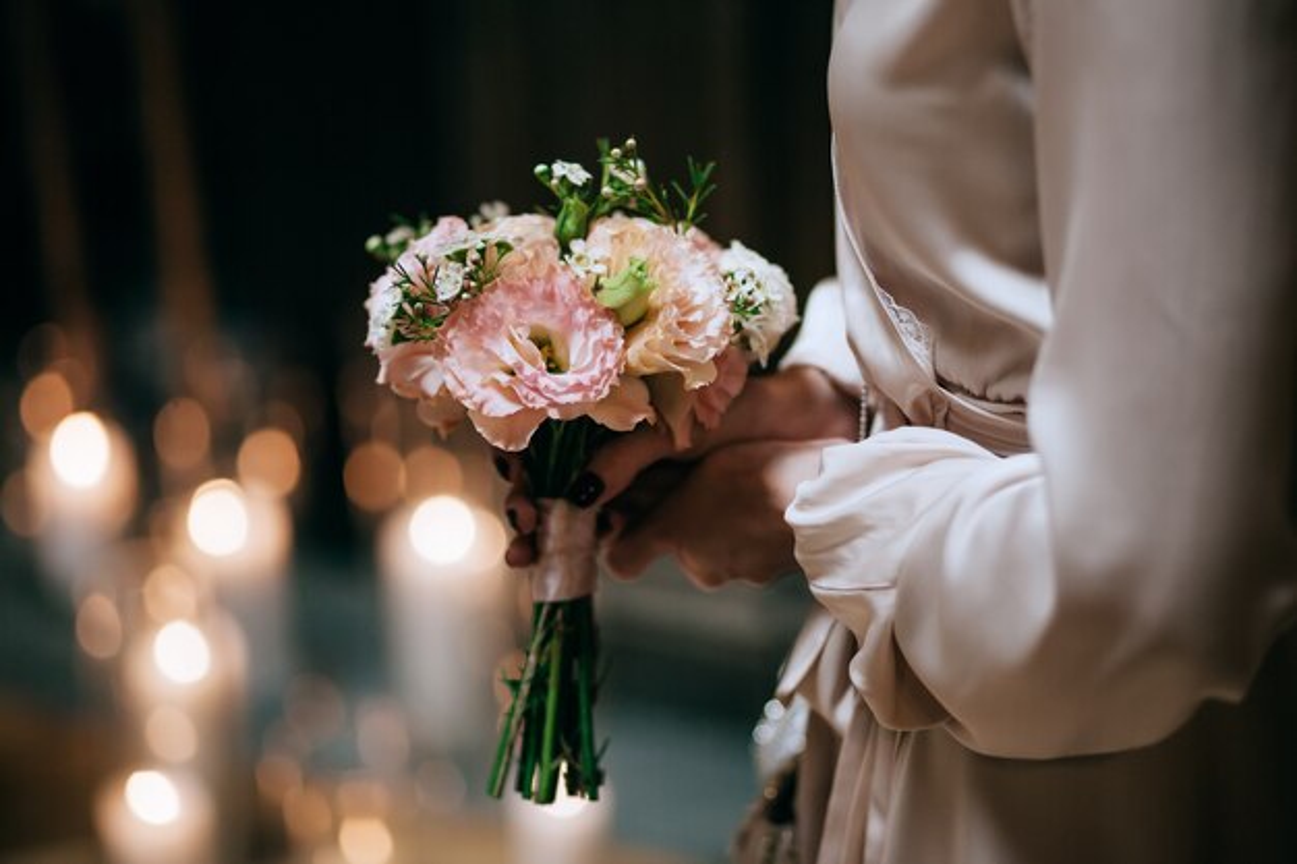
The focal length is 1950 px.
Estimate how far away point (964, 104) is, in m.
0.587
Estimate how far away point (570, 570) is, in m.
0.736
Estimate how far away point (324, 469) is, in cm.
187.4
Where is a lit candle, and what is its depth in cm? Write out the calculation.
Position in the image: (444, 616)
Endpoints: (438, 496), (448, 749)
Apparent span = √((448 − 438)² + (749 − 496)²) = 253 px
True span ≈ 17.8 cm
Depth = focal length × true span ÷ apparent span = 1950 × 17.8 ÷ 253 = 137.2 cm
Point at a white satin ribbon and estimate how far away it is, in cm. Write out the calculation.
Position in the image: (564, 554)
Endpoints: (558, 601), (570, 504)
Apparent span = √((570 − 558)² + (601 − 504)²) = 98 px
True span ≈ 3.7 cm
Depth = focal length × true span ÷ apparent span = 1950 × 3.7 ÷ 98 = 73.6 cm
